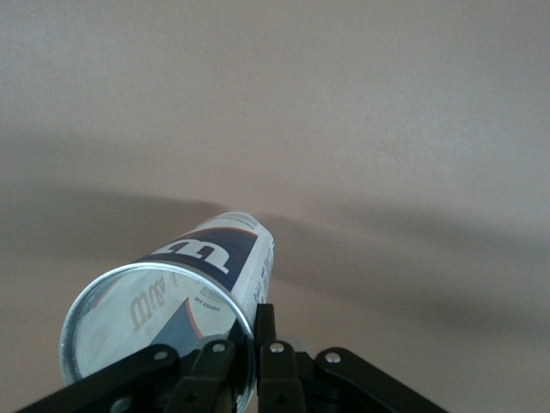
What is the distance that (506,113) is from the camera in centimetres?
38.4

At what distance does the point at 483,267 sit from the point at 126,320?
0.428 metres

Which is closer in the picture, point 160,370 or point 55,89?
point 160,370

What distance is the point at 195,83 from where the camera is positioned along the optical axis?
34.1cm

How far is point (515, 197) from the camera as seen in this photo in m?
0.409

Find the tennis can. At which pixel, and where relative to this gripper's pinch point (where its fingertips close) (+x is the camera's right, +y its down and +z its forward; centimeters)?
(193, 288), offset (-4.4, -1.2, 5.0)

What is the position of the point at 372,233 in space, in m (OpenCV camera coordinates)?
(0.113, 0.028, 0.398)

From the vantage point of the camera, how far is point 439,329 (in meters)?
0.437

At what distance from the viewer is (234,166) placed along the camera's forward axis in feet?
1.193

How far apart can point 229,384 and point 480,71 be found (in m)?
0.419

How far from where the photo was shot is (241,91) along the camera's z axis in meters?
0.349

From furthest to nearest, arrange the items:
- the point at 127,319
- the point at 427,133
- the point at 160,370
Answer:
the point at 427,133, the point at 127,319, the point at 160,370

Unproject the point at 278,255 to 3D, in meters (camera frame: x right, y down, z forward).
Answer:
(0.001, 0.054, 0.391)

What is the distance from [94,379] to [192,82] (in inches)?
12.01

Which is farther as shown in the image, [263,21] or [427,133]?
[427,133]

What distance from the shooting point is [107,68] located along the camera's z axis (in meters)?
0.329

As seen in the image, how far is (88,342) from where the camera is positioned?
145mm

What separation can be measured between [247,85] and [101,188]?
0.188m
